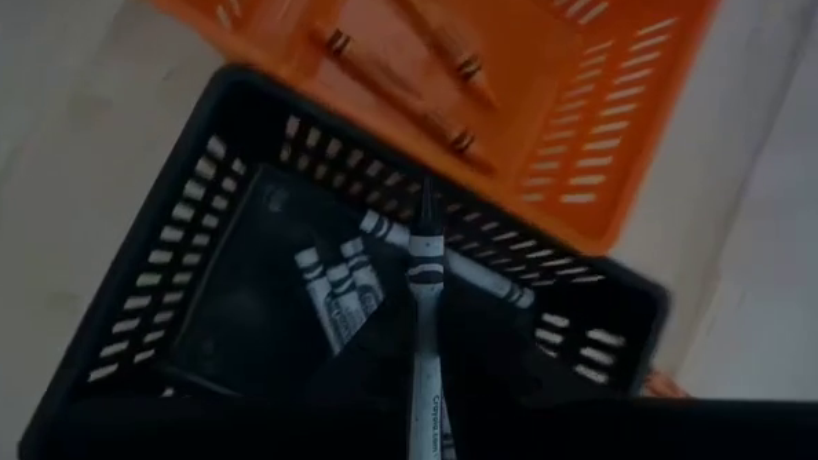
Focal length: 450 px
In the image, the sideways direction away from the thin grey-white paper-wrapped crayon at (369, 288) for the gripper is right.
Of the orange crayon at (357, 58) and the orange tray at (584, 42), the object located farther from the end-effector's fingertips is the orange tray.
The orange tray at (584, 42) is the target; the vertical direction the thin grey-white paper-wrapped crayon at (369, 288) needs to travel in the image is up.
